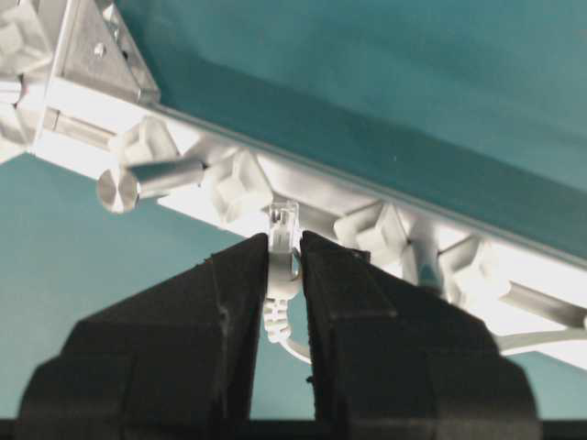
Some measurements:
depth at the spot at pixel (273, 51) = 221 millimetres
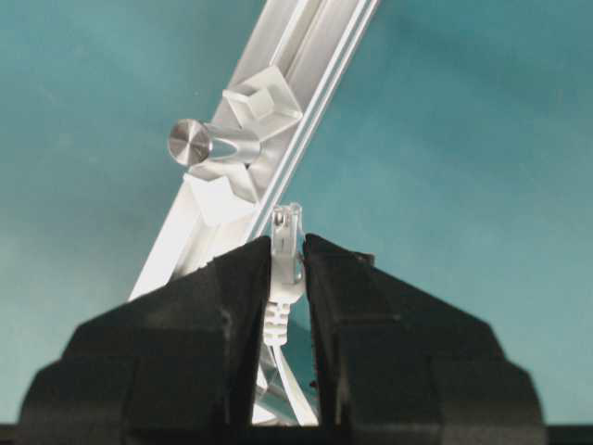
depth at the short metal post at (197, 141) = 148 millimetres
